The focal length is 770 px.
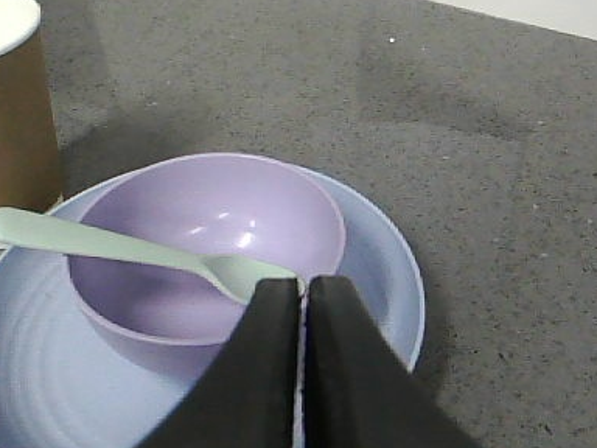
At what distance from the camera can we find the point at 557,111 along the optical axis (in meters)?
0.554

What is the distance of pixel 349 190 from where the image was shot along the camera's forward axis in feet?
1.440

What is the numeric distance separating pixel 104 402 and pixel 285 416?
1.010 feet

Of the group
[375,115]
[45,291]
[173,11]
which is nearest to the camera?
[45,291]

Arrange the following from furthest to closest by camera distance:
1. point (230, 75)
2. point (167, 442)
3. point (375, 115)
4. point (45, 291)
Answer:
point (230, 75) > point (375, 115) > point (45, 291) > point (167, 442)

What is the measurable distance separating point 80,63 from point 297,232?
31.9 cm

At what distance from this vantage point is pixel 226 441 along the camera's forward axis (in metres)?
0.076

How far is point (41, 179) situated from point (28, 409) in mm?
144

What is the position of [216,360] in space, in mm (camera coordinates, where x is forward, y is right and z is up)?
(93, -10, -16)

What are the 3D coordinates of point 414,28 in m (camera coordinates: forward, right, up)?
(0.661, 0.101, 0.171)

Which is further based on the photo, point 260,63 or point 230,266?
point 260,63

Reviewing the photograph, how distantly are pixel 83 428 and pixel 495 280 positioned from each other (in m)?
0.223

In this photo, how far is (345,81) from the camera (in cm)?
59.9

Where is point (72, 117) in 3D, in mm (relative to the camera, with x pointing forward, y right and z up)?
(574, -169, 80)

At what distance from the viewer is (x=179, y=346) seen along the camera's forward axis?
0.328 m

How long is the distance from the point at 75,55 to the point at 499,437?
1.544 feet

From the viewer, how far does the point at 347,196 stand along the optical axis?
438 mm

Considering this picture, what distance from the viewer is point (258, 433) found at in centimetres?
7.7

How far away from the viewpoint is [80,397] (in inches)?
14.65

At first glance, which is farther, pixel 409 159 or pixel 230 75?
pixel 230 75

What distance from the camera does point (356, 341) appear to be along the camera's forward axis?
97 mm

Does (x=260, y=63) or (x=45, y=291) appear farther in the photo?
(x=260, y=63)
